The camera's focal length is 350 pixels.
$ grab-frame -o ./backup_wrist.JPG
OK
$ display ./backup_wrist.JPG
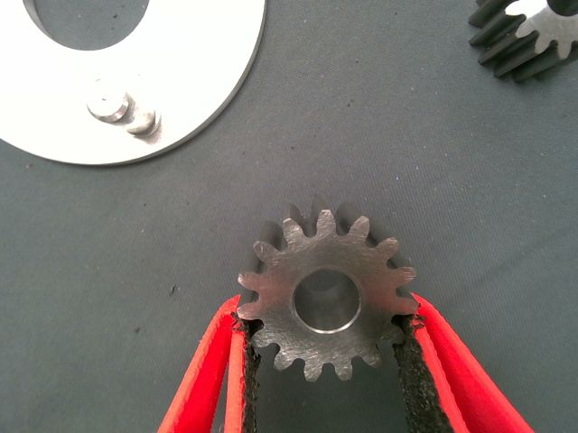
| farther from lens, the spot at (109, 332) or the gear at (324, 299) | the spot at (109, 332) |
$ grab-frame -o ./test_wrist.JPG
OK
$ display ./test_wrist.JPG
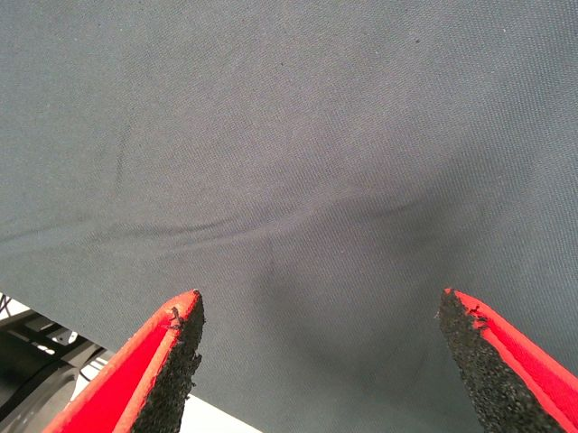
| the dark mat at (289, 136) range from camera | 139 mm |
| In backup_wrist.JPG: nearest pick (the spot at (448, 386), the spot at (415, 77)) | the spot at (448, 386) |
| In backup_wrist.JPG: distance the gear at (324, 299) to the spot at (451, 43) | 120 mm |
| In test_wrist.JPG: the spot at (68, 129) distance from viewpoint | 149 mm |
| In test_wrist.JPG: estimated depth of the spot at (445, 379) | 157 mm |
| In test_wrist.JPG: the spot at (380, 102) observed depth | 132 mm |
